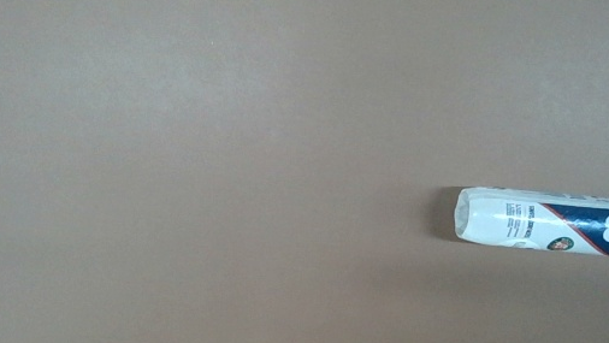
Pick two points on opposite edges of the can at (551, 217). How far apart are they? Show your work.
True size ≈ 6.9 cm
Edges: (549, 249), (554, 193)
Size in pixels = √((554 − 549)² + (249 − 193)²) = 56 px
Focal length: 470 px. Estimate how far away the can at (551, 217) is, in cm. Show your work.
Distance = focal length × true size ÷ size in pixels = 470 × 6.9 ÷ 56 = 57.9 cm
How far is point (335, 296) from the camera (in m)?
0.658
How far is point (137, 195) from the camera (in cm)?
63.8
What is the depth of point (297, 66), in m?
0.598
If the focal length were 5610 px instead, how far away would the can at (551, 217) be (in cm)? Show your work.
Distance = focal length × true size ÷ size in pixels = 5610 × 6.9 ÷ 56 = 691.2 cm
